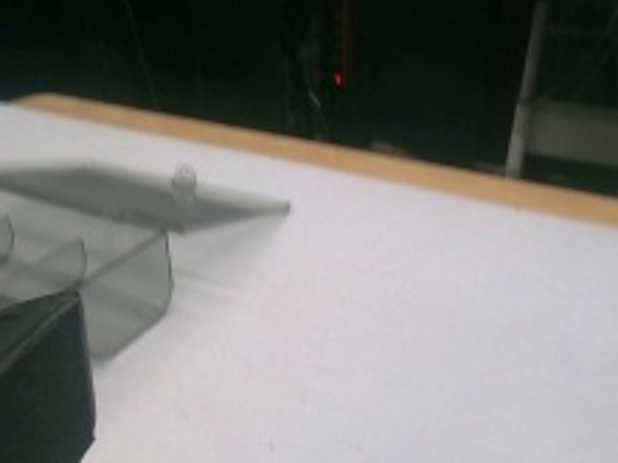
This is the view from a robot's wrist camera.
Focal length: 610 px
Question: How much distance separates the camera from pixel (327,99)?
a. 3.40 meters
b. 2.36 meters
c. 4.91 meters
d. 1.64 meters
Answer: b

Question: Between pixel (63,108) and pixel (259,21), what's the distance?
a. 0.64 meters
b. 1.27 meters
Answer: b

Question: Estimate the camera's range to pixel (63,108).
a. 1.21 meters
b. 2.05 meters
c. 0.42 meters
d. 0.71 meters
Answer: d

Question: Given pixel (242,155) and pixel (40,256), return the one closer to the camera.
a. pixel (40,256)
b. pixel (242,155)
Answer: a

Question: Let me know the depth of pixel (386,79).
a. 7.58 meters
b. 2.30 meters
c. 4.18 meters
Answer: b

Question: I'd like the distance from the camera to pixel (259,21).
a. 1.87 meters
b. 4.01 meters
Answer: a

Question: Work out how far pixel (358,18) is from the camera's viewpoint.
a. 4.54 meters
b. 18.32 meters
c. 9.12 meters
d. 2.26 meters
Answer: d

